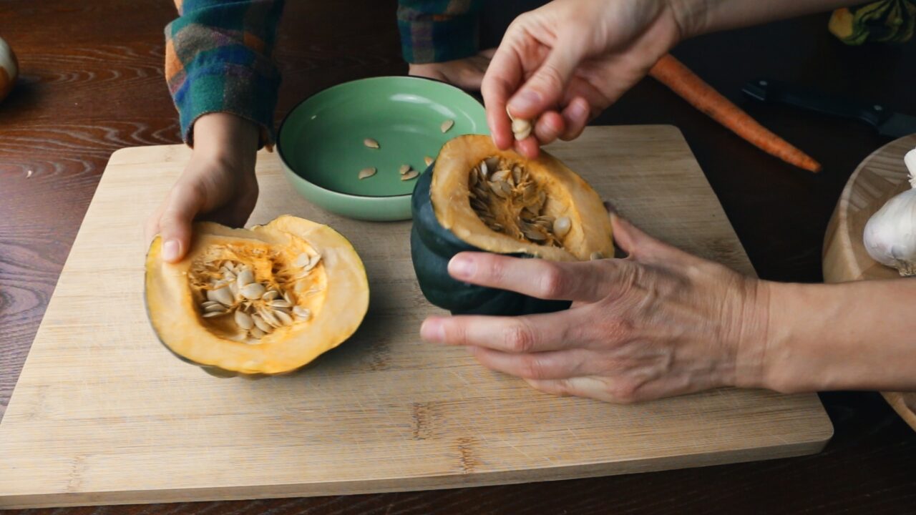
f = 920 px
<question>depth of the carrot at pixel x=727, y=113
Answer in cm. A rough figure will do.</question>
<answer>roughly 67 centimetres</answer>
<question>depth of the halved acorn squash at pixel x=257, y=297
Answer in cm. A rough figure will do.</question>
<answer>roughly 49 centimetres</answer>
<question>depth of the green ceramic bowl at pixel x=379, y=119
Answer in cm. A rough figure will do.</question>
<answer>roughly 63 centimetres</answer>
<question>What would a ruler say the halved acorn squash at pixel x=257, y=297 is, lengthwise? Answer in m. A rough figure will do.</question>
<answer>roughly 0.12 metres</answer>
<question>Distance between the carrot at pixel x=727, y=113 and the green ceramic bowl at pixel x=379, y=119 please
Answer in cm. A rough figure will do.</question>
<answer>roughly 25 centimetres</answer>
